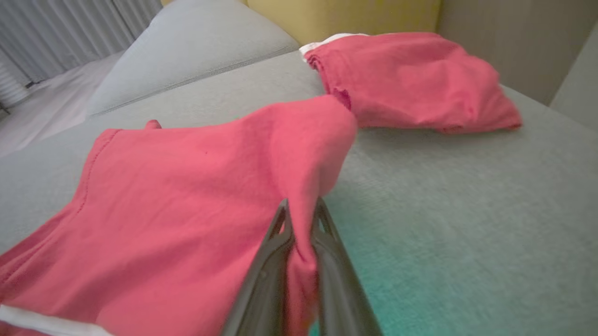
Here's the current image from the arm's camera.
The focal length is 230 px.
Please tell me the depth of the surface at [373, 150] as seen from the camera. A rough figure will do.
7 in
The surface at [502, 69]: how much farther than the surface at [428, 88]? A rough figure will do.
12 in
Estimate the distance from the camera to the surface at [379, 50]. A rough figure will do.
7 in
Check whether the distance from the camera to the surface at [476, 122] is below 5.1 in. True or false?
false
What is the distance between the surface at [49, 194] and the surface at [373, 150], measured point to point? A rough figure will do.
12 in
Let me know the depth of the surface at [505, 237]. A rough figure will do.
5 in
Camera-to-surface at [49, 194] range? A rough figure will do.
8 in
